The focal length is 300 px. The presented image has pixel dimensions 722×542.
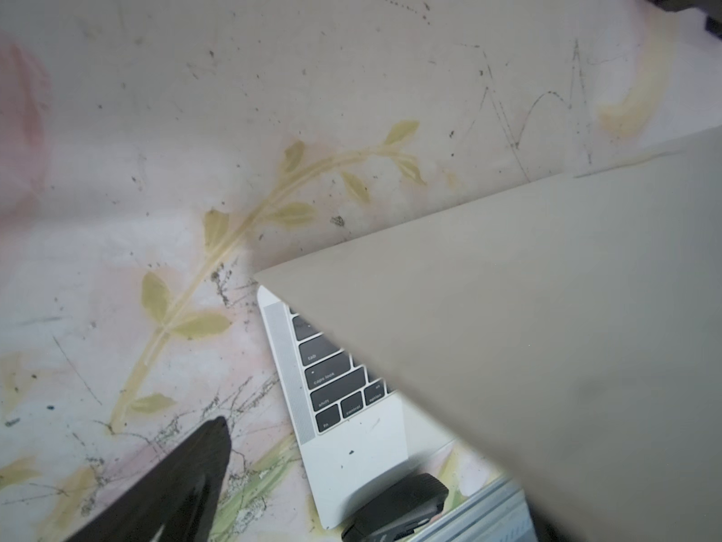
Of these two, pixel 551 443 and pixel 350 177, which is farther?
pixel 350 177

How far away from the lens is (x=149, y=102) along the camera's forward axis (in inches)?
5.43

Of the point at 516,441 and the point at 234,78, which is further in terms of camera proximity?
the point at 234,78

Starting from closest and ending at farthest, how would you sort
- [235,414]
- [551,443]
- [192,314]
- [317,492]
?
[551,443], [192,314], [235,414], [317,492]

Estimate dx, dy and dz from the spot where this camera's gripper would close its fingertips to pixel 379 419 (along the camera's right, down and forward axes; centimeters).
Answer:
(1.2, 6.6, 15.7)

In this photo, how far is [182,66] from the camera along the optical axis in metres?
0.14

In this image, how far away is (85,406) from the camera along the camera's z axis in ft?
0.53

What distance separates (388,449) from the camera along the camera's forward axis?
0.881ft

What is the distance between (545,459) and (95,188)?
188 millimetres

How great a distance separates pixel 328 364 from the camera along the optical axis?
213 millimetres

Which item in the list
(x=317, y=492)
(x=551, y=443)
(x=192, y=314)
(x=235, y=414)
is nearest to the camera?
(x=551, y=443)

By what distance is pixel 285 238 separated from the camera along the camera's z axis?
0.18 metres

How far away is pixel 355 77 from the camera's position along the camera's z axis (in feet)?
0.55

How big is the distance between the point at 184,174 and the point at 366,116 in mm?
100

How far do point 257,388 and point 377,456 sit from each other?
0.13m

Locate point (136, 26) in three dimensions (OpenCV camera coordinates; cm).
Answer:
(-9.5, -9.7, 13.0)

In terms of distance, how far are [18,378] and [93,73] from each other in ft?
0.44

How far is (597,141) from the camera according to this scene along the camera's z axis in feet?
0.91

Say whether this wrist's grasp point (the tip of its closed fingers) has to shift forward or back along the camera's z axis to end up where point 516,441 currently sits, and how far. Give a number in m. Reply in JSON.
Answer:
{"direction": "back", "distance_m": 0.032}

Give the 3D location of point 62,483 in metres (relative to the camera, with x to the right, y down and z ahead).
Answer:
(-0.155, 0.104, 0.167)

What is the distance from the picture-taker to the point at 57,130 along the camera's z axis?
12.9cm

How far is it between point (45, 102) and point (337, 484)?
282 millimetres

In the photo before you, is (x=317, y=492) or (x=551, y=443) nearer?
(x=551, y=443)

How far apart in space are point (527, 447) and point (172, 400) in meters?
0.19

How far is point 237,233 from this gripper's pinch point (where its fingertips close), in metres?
0.12

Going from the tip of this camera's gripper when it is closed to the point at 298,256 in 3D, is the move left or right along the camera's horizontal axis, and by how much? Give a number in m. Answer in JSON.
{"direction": "left", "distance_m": 0.041}

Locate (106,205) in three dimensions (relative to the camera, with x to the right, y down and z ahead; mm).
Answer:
(-116, -28, 142)
